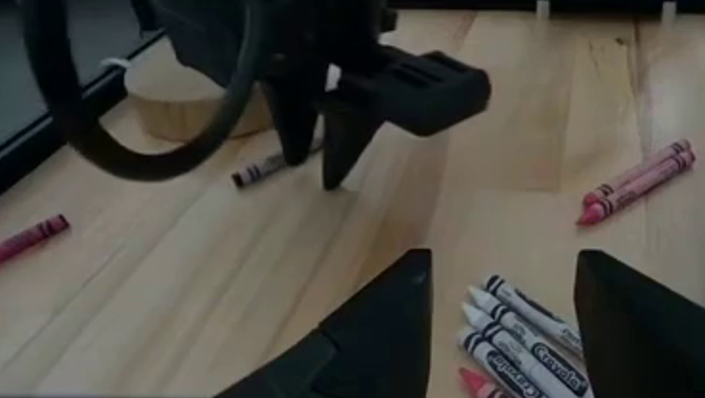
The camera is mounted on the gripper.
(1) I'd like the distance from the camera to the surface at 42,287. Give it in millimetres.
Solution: 341 millimeters
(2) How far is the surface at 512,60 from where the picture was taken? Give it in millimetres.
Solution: 467 millimeters
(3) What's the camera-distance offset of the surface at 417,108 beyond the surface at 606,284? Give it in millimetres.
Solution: 178 millimeters
